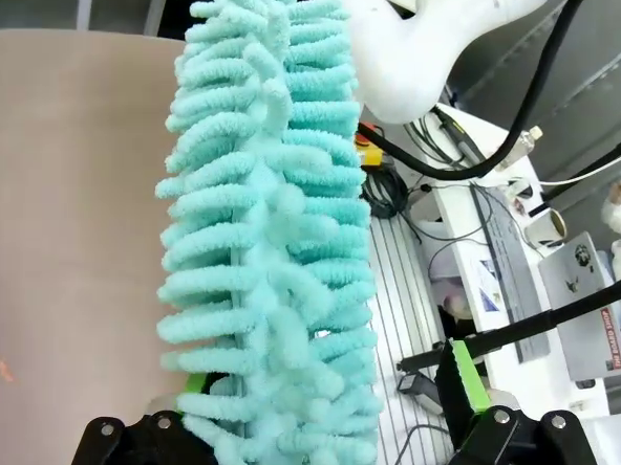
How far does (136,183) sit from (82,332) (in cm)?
23.3

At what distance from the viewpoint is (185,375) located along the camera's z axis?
409 mm

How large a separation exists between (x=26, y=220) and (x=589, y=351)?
1.074 metres

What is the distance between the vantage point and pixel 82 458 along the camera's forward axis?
7.0 centimetres

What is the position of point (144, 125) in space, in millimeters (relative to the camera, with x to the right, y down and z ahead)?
(-278, -183, 577)

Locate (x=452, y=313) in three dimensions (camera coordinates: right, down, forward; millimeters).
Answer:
(286, 161, 712)

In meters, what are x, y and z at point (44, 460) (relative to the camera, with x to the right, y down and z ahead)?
(-0.288, 0.237, 0.279)

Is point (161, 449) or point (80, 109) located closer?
point (161, 449)

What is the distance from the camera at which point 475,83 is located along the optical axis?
79.34 inches

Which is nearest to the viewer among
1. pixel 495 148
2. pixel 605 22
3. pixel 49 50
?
pixel 49 50

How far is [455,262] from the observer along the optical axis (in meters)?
0.719

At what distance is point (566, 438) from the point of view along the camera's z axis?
0.242 feet

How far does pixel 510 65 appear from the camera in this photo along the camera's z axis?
180.5 cm

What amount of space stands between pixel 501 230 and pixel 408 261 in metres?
0.245

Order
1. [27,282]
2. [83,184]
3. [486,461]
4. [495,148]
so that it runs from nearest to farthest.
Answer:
[486,461]
[27,282]
[83,184]
[495,148]

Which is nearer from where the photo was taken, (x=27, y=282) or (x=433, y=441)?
(x=27, y=282)

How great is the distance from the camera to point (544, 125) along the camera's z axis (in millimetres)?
1707

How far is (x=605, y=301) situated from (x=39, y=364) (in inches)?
23.73

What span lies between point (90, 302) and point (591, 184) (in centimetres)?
211.3

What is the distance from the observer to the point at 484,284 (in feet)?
2.289

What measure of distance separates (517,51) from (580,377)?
1.808m

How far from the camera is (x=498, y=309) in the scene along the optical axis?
0.686 meters

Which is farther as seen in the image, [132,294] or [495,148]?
[495,148]
